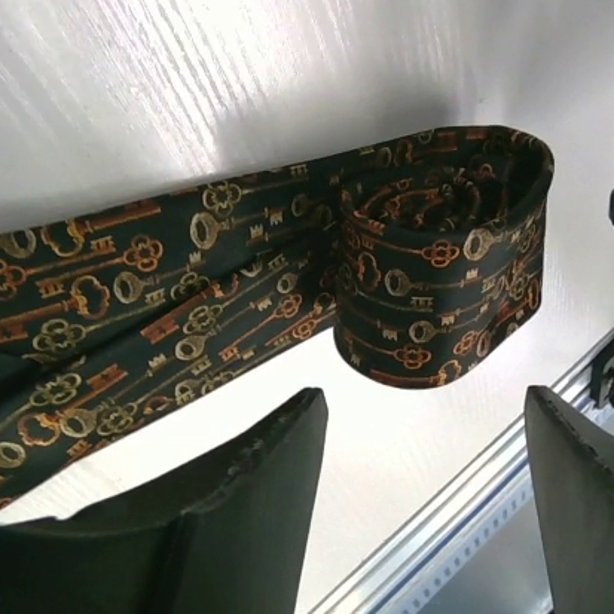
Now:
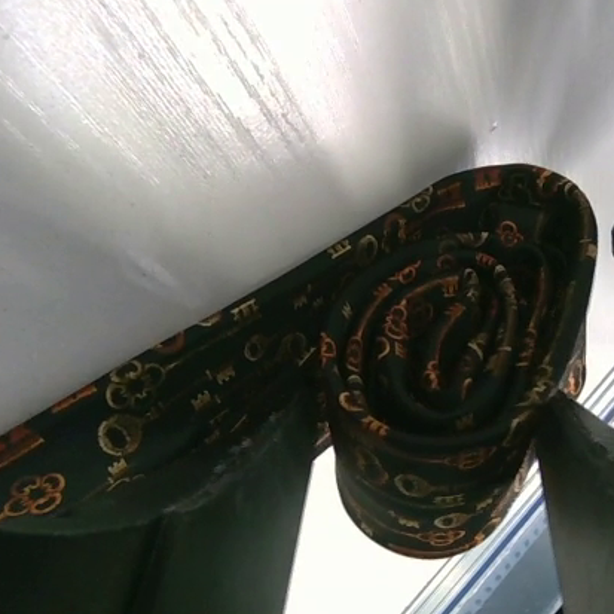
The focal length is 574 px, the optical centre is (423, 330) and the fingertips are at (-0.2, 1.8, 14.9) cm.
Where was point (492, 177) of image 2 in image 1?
[480, 132]
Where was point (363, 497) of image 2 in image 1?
[357, 318]
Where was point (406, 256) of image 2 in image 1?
[406, 172]
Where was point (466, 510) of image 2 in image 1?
[433, 321]
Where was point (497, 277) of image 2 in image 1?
[467, 188]
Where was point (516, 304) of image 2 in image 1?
[481, 200]
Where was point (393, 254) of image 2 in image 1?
[399, 168]
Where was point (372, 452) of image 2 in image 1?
[371, 253]
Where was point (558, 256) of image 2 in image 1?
[519, 189]
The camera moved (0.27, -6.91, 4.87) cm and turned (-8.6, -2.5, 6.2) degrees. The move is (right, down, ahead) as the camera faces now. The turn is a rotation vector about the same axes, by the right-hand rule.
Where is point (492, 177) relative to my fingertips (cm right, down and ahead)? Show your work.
Same point in image 1: (480, 132)
Lens distortion: small
With the camera's turn undone = (480, 132) rotated by (8.6, 2.5, -6.2) degrees = (482, 21)
Shift in y = 21 - 177 = -156 px
Pixels from centre = 21 - 330 = -309 px
Depth = (focal length * move down - pixels from centre * move ahead) / shift = (574 * (-6.91) - (-309) * 4.87) / (-156) = (-3966.34 - (-1504.83)) / (-156) = -2461.51 / (-156) = 15.8 cm
Right of the camera = (x - centre x) * depth / focal length = (492 - 423) * 15.8 / 574 = 1.9 cm
Down from the camera = (y - centre y) * depth / focal length = (177 - 330) * 15.8 / 574 = -4.2 cm
From the fingertips = (right, down, depth) - fingertips = (1.9, -4.2, 15.8) - (-0.2, 1.8, 14.9) = (2.1, -6.0, 0.9) cm
Between the fingers? no
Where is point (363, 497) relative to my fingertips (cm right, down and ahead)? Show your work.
Same point in image 1: (357, 318)
Lens distortion: small
With the camera's turn undone = (357, 318) rotated by (8.6, 2.5, -6.2) degrees = (376, 237)
Shift in y = 237 - 497 = -260 px
Pixels from centre = 237 - 330 = -93 px
Depth = (focal length * move down - pixels from centre * move ahead) / shift = (574 * (-6.91) - (-93) * 4.87) / (-260) = (-3966.34 - (-452.91)) / (-260) = -3513.43 / (-260) = 13.5 cm
Right of the camera = (x - centre x) * depth / focal length = (363 - 423) * 13.5 / 574 = -1.4 cm
Down from the camera = (y - centre y) * depth / focal length = (497 - 330) * 13.5 / 574 = 3.9 cm
From the fingertips = (right, down, depth) - fingertips = (-1.4, 3.9, 13.5) - (-0.2, 1.8, 14.9) = (-1.2, 2.1, -1.4) cm
Between the fingers? maybe
